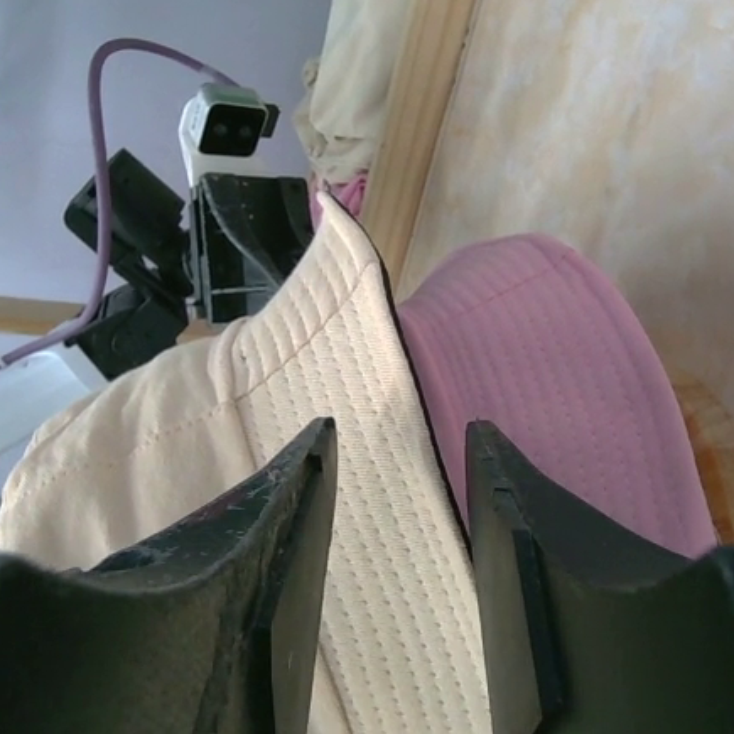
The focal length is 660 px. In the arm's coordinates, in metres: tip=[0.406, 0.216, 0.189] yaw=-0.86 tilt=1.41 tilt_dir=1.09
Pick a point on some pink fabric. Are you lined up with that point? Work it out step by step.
Pink fabric: at (523, 340)
Going straight down, the gripper lands at: (663, 445)
Offset right in the image: about -0.030 m
Offset up in the image: about 0.035 m
Image right, in the arm's axes = (cos(yaw), sin(yaw)) = (cos(-0.86), sin(-0.86)) = (0.652, -0.758)
Image up, in the arm's axes = (-sin(yaw), cos(yaw)) = (0.758, 0.652)
Move = offset right * image right + offset up * image up = -0.030 * (0.652, -0.758) + 0.035 * (0.758, 0.652) = (0.007, 0.046) m
New position = tip + move = (0.406, 0.216) + (0.007, 0.046) = (0.413, 0.262) m
Length of the move = sqrt(0.007^2 + 0.046^2) = 0.047 m
Lined up (within 0.02 m)? 0.047 >= 0.02, so no
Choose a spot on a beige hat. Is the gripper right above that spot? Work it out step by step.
Beige hat: at (178, 431)
Going straight down, the gripper lands at: (663, 445)
Offset right in the image: about -0.063 m
Offset up in the image: about 0.004 m
Image right, in the arm's axes = (cos(yaw), sin(yaw)) = (cos(-0.86), sin(-0.86)) = (0.652, -0.758)
Image up, in the arm's axes = (-sin(yaw), cos(yaw)) = (0.758, 0.652)
Move = offset right * image right + offset up * image up = -0.063 * (0.652, -0.758) + 0.004 * (0.758, 0.652) = (-0.038, 0.050) m
New position = tip + move = (0.406, 0.216) + (-0.038, 0.050) = (0.368, 0.266) m
Length of the move = sqrt((-0.038)^2 + 0.050^2) = 0.063 m
Lined up (within 0.02 m)? 0.063 >= 0.02, so no
